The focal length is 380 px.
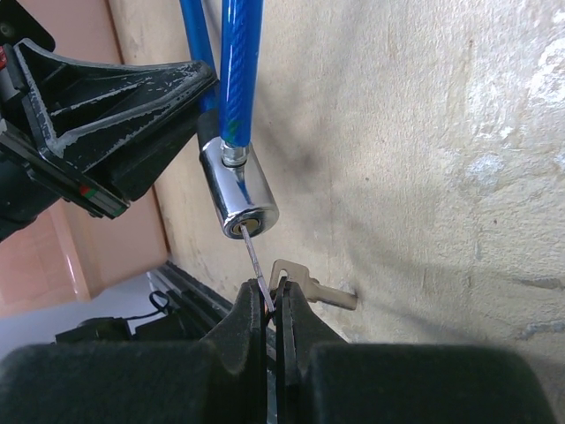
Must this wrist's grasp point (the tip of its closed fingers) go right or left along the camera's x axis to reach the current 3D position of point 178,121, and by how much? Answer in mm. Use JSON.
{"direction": "left", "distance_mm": 50}

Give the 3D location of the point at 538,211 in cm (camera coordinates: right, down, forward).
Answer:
(6.3, 0.0, 9.4)

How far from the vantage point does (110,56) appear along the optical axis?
45.7cm

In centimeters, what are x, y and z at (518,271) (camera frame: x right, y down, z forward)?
(6.3, 1.6, 10.2)

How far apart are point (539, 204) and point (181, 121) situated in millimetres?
162

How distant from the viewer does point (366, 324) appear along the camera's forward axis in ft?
0.554

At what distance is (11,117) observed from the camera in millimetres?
191

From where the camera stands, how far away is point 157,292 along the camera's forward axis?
20.83 inches

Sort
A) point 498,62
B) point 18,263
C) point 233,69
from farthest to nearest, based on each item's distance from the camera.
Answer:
1. point 18,263
2. point 233,69
3. point 498,62

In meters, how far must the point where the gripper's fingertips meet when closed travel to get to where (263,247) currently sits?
0.097

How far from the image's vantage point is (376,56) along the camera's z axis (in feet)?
0.413

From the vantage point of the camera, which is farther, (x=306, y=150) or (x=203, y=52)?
(x=203, y=52)

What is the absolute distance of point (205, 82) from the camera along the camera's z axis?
18.8cm

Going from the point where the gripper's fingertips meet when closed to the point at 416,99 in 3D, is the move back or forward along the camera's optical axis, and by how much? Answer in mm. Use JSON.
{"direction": "back", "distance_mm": 31}

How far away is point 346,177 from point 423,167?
0.128 ft

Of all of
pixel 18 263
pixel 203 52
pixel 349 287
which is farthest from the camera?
pixel 18 263

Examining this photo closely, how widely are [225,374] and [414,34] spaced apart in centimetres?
10.8

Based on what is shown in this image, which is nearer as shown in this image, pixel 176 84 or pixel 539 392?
pixel 539 392

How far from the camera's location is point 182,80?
18.9 centimetres

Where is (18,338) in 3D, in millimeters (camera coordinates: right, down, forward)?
(-450, 216, 641)

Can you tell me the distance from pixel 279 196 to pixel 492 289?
0.120 m

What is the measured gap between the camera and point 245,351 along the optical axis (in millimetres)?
77

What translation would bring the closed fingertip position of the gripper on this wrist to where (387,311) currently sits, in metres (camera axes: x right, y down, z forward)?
(0.046, 0.012, 0.006)

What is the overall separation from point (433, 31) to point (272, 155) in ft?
0.358

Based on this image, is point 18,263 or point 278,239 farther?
point 18,263

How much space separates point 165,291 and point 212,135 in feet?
1.433

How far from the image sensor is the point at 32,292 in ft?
1.406
